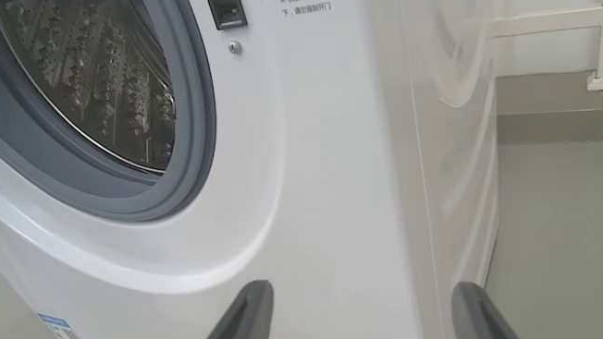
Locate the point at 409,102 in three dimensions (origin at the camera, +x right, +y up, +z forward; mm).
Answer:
(71, 44, 312)

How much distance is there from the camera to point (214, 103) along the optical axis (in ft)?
1.175

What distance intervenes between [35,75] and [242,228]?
1.110 feet

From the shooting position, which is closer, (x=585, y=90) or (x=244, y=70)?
(x=244, y=70)

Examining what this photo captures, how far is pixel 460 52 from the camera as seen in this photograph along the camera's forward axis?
44.2cm

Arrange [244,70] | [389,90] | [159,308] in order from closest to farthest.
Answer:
1. [389,90]
2. [244,70]
3. [159,308]

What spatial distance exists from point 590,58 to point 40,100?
109.3 cm

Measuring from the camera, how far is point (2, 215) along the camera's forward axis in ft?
1.833

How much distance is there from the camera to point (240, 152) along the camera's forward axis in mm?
369

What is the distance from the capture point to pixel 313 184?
1.058 feet

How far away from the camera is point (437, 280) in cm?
37.7

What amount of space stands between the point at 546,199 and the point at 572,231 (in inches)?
4.26

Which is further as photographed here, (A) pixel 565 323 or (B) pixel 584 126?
(B) pixel 584 126

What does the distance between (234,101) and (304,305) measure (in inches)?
7.08

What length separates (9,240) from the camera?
57.7cm

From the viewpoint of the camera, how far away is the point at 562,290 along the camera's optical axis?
611 mm

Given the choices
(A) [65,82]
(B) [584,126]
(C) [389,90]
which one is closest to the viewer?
(C) [389,90]

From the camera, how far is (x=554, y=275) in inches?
25.31

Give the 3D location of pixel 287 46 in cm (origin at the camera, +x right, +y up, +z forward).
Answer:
(-0.8, 6.9, 28.3)

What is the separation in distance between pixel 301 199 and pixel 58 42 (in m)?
0.456

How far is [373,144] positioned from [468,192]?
10.12 inches

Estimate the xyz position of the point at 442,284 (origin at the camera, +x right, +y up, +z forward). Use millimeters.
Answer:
(127, -102, 394)

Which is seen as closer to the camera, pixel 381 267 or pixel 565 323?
pixel 381 267
